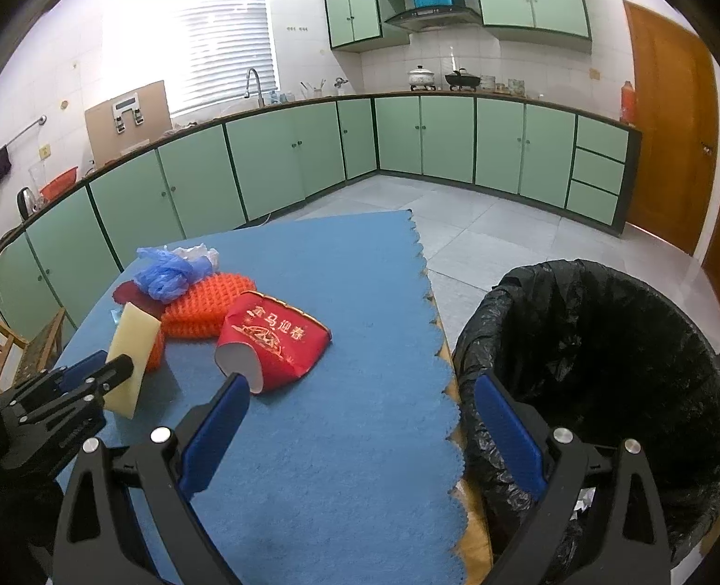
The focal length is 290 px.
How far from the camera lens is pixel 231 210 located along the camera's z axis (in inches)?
62.39

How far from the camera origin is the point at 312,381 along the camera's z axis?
0.212 metres

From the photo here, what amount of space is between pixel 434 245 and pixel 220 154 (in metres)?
1.300

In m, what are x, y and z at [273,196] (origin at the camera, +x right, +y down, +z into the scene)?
(-0.575, -0.637, 1.765)

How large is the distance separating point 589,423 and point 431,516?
0.331m

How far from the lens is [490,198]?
182.1 cm

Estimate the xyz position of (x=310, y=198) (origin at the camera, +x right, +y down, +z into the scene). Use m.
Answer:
(-0.380, -0.726, 2.097)

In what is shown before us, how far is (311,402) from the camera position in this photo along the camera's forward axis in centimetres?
19.6

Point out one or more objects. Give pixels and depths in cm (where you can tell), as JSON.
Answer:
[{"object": "cup", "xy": [273, 343]}, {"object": "black-lined bin", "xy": [595, 366], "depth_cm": 27.3}]

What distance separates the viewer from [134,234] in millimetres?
1163

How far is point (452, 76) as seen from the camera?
5.335 ft

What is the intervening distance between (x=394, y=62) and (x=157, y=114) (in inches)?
85.60

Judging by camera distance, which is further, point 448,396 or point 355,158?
point 355,158

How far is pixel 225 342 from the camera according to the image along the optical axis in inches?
7.31

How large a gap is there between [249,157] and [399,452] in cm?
179.5

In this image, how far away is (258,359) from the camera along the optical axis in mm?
183

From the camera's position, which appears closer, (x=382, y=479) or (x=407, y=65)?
(x=382, y=479)
